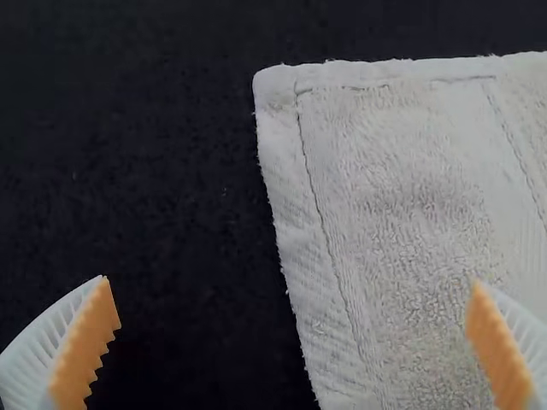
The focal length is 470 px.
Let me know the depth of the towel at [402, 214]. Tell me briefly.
Maybe 131 millimetres.

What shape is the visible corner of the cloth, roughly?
Roughly a right angle

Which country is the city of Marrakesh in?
Morocco

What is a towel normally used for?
Drying or wiping things

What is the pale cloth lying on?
The pale cloth is lying on a dark, nearly black surface.

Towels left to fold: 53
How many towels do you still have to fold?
I still have 53 towels left to fold.

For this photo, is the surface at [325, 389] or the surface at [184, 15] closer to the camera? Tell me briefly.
Should be the surface at [325, 389].

